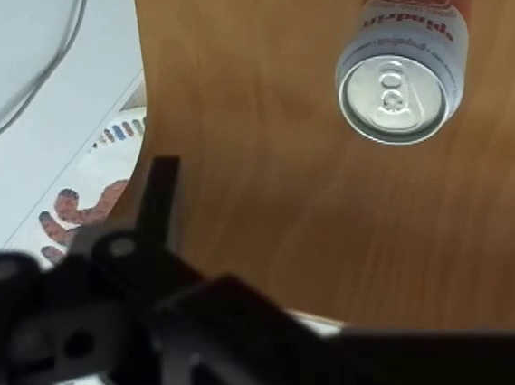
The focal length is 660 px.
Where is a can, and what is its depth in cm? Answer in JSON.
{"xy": [403, 56], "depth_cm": 33.0}
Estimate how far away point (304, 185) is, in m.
0.523
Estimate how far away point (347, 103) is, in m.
0.359
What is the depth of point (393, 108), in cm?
34.7
